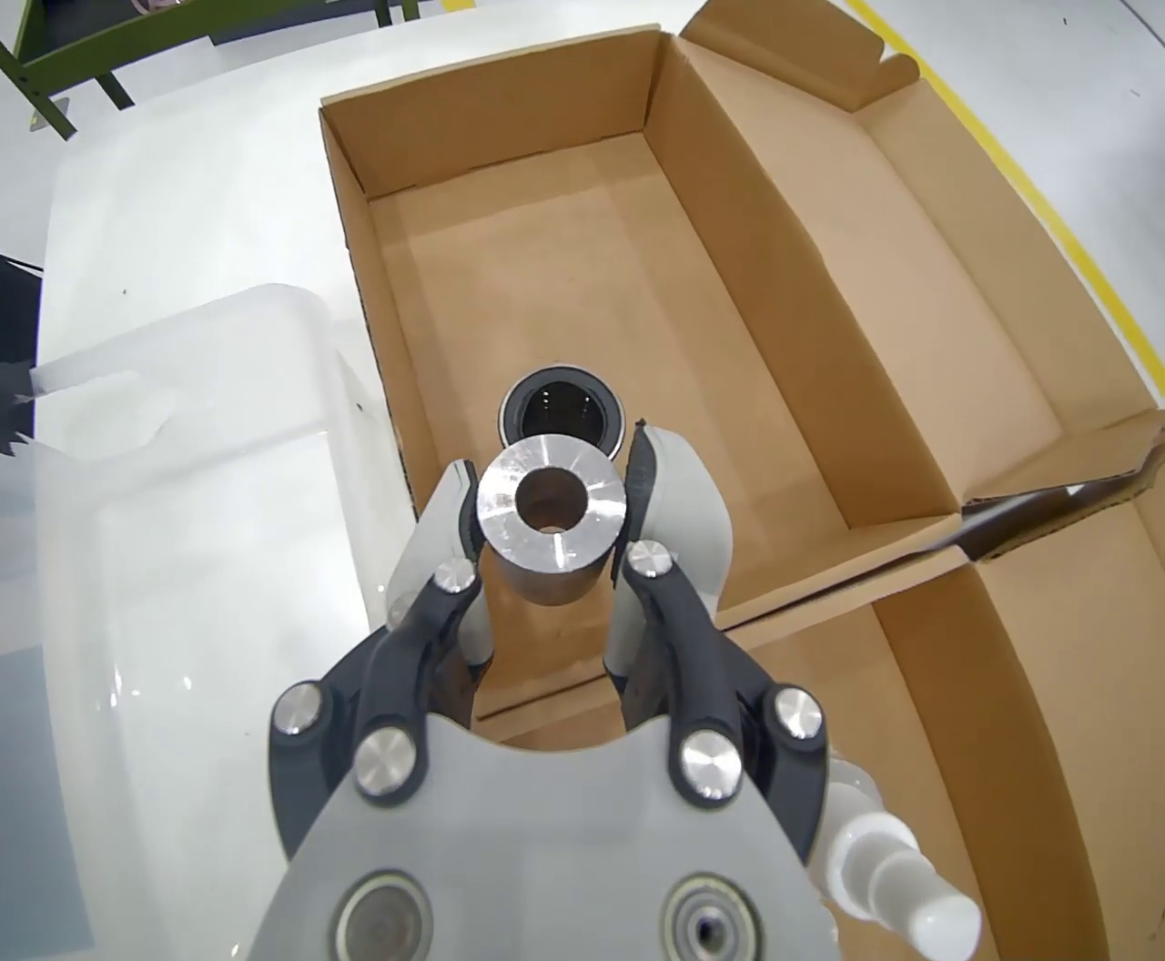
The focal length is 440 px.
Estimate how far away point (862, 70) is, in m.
0.295
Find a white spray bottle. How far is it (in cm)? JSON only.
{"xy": [895, 872], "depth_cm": 8.6}
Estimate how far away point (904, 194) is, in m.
0.303
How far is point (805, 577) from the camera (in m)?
0.164
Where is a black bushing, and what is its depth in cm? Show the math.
Pixel: (563, 412)
Edges: (503, 402), (623, 417)
Size in pixels = √((623 - 503)² + (417 - 402)²) = 121 px
Real size ≈ 4.8 cm
Distance from the camera = focal length · real size / size in pixels = 440 · 4.8 / 121 = 17.5 cm
